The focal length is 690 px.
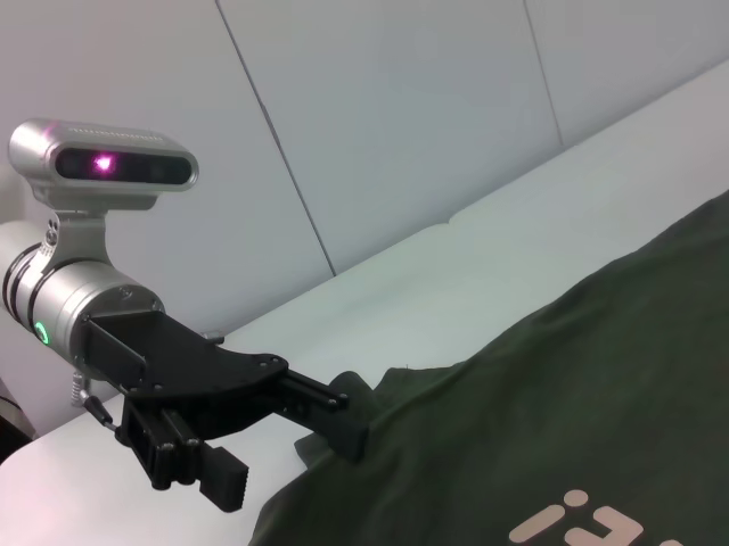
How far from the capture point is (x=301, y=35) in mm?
823

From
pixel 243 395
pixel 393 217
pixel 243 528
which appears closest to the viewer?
pixel 243 395

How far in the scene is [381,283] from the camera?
2.672 feet

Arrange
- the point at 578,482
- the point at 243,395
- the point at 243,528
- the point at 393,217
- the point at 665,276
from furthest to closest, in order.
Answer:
the point at 393,217 → the point at 665,276 → the point at 243,528 → the point at 578,482 → the point at 243,395

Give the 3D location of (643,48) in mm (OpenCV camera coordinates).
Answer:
(395, -331, 1014)

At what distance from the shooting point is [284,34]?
81.5 cm

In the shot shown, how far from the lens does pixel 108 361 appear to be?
36.0cm

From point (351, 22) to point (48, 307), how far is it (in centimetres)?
58.1

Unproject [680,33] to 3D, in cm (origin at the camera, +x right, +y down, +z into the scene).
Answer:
(45.7, -35.8, 102.9)

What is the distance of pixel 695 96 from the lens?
0.974 metres

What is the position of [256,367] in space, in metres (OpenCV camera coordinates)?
(-0.058, 0.047, 0.353)

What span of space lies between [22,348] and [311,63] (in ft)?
1.546

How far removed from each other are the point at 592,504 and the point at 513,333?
200 mm

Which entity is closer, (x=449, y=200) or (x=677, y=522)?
(x=677, y=522)

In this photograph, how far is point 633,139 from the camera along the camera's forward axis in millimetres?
919

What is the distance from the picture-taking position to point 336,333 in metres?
0.739

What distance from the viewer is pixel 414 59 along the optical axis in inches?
34.81

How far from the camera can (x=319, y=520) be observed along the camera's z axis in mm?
457

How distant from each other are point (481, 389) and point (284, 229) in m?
0.427

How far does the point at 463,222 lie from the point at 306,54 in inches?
11.18

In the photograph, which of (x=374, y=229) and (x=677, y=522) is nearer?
(x=677, y=522)

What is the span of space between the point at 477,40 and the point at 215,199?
40.1 centimetres
